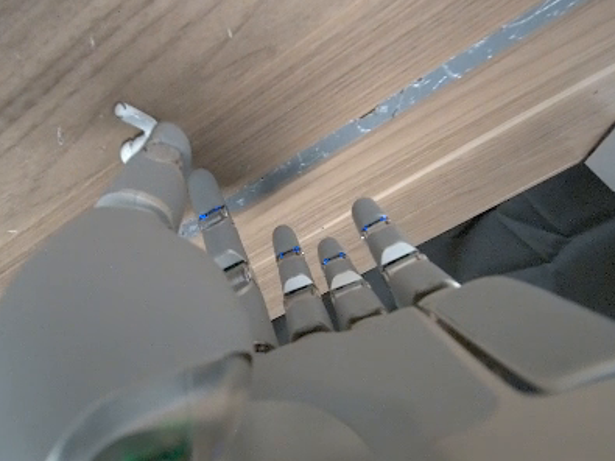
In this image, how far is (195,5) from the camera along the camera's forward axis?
126 millimetres

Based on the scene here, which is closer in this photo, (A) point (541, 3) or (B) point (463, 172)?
(A) point (541, 3)

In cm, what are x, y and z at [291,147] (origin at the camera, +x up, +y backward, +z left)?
(4.5, -21.2, 1.1)

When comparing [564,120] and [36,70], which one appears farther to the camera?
[564,120]

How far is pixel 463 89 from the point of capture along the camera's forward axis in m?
0.251

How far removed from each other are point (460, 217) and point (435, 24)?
0.301m

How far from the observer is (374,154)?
10.33 inches

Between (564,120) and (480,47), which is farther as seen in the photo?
(564,120)

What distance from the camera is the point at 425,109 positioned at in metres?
0.249

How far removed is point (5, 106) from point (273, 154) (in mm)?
132

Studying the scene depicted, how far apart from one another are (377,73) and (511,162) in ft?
0.820

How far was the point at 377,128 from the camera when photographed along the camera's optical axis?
239 mm

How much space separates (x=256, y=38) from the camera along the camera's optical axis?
148mm

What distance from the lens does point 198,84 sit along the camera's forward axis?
0.491 ft

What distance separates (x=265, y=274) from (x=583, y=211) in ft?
1.291

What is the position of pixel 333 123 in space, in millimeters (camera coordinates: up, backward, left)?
(57, -214, -13)

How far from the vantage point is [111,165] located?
15.7 centimetres

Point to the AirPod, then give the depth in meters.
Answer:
(142, 122), 0.146 meters
